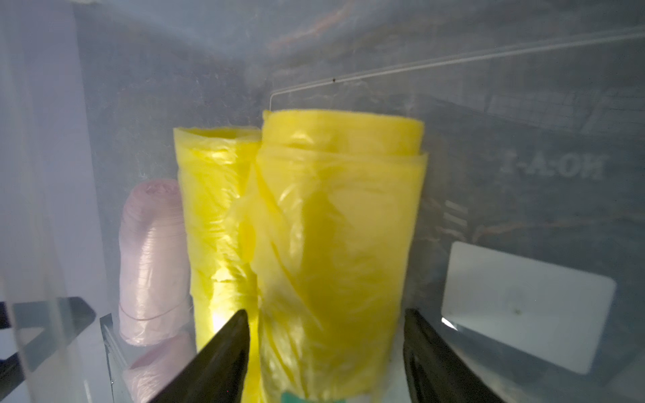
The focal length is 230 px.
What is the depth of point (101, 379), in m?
0.563
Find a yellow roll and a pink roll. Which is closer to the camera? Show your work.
Yellow roll: pixel (216, 153), depth ≈ 8.2 cm
Pink roll: pixel (155, 269), depth ≈ 17.2 cm
Compare the depths: 8.2 < 17.2
Answer: yellow roll
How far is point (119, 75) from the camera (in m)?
0.249
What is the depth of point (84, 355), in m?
0.515
